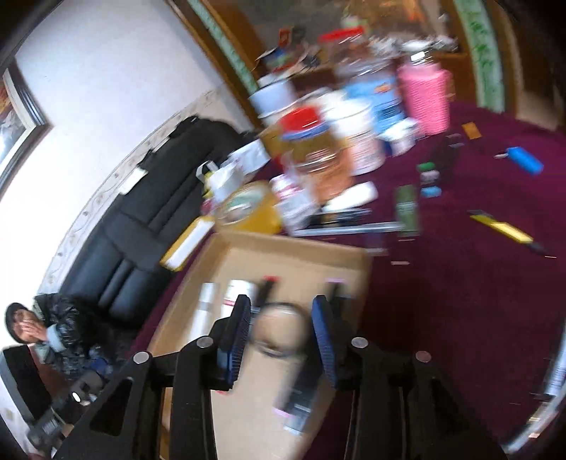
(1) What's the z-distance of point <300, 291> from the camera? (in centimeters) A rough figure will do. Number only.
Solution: 23
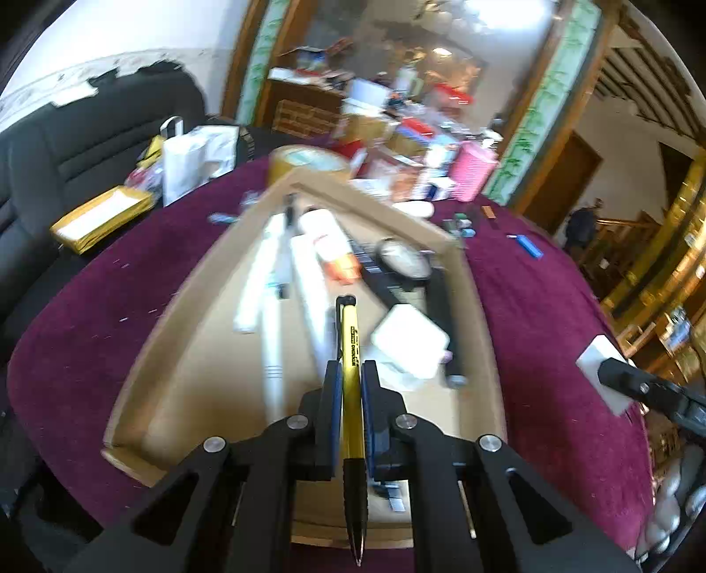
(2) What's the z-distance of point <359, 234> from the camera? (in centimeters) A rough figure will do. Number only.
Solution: 29
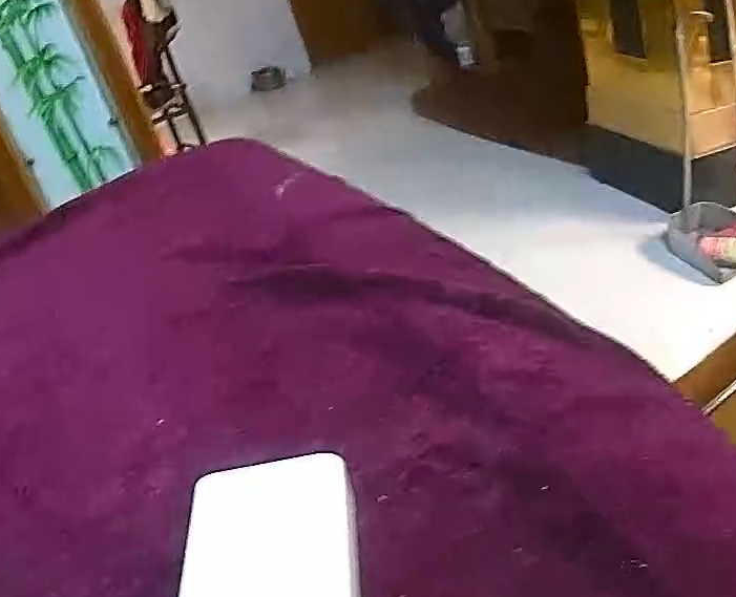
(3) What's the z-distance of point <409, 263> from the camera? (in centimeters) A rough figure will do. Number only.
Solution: 31
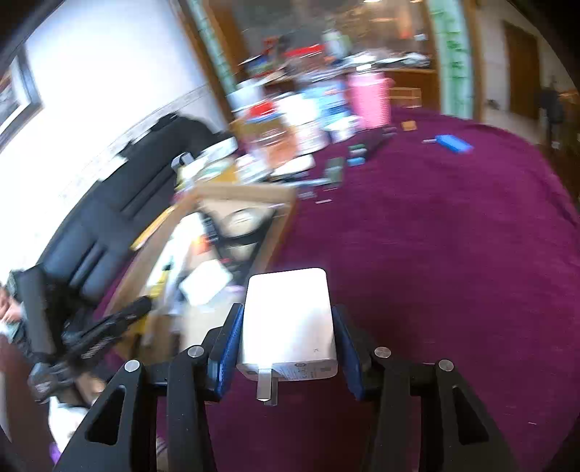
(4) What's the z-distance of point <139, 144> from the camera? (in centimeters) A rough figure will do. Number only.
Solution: 102
